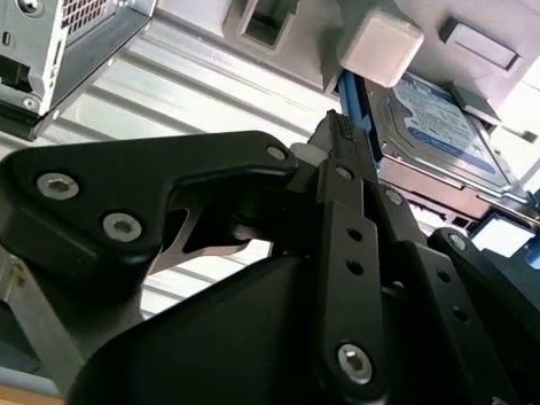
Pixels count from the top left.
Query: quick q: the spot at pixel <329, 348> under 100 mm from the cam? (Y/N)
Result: Y
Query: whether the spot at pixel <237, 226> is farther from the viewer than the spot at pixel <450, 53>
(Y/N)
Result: N
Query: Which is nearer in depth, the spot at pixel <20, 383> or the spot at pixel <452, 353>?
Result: the spot at pixel <452, 353>
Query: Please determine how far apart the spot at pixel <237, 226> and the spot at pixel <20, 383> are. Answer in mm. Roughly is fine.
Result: approx 916 mm
